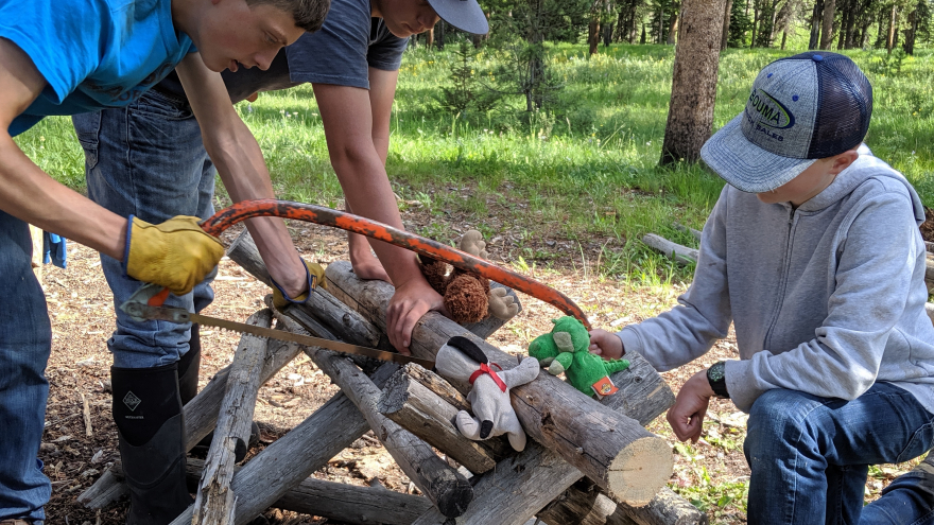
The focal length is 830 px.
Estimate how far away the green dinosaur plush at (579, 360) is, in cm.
212.7
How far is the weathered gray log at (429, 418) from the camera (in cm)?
217.8
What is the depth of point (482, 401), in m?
2.01
